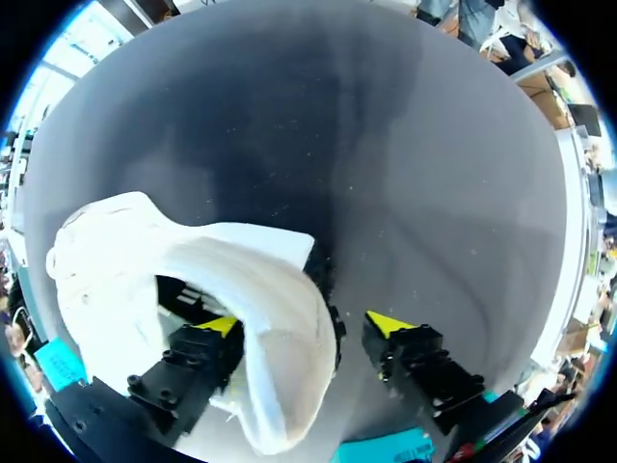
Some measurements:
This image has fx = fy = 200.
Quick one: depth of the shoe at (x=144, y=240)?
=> Roughly 14.1 centimeters from the viewpoint.
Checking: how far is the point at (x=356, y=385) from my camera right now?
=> Roughly 17.1 centimeters from the viewpoint.
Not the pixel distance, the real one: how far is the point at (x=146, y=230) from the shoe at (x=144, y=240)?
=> 1.0 centimeters or so.
